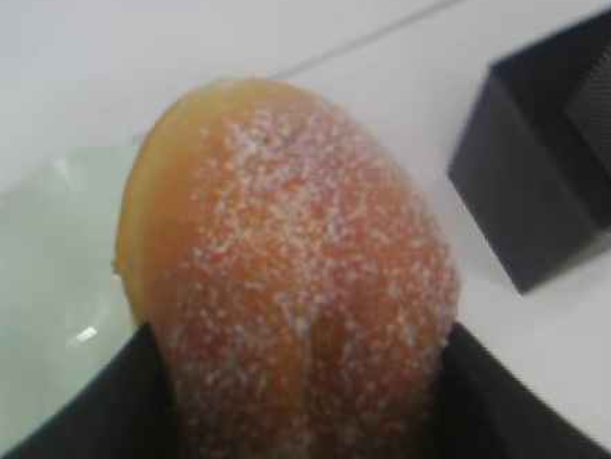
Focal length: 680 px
What's the z-distance of the point at column 313, row 159 from the camera in centimeters?
10.8 cm.
What's the z-distance of the point at column 123, row 156 from the camera in centimeters?
31.2 cm.
What's the z-distance of the point at column 52, row 41 from the camera in centimeters?
38.4 cm.
What's the z-distance of the point at column 96, row 216 from the camera in centimeters?
32.3 cm.
What's the z-distance of the point at column 533, row 249 from the camera in centimeters?
30.1 cm.
What's the z-distance of the point at column 355, row 309 from the camera in centimeters?
10.2 cm.
Please report the distance between the lens and the point at column 331, row 18. I need it in centimeters.
38.6 cm.
The point at column 331, row 18 is how far from the point at column 96, row 216 in centimeters?
17.3 cm.
